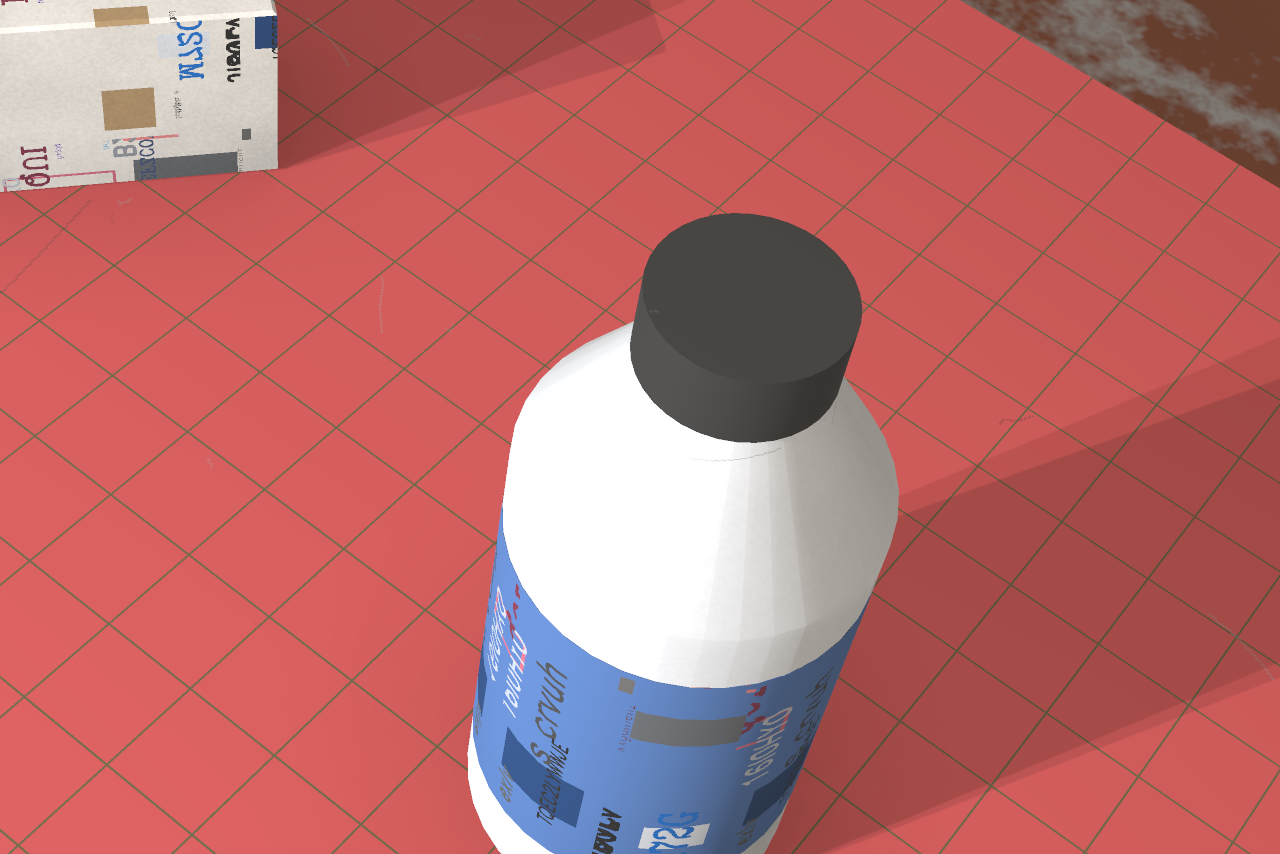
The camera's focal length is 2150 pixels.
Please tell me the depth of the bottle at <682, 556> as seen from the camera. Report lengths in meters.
0.299
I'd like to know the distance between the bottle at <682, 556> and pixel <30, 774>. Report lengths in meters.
0.144
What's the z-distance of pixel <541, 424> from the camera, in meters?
0.314
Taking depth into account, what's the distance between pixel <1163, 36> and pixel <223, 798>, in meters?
1.526
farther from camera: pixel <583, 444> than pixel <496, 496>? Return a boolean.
False
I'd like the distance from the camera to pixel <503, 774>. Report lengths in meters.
0.361
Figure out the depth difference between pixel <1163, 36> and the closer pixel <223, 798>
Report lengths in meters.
1.388
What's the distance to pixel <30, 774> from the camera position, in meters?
0.377
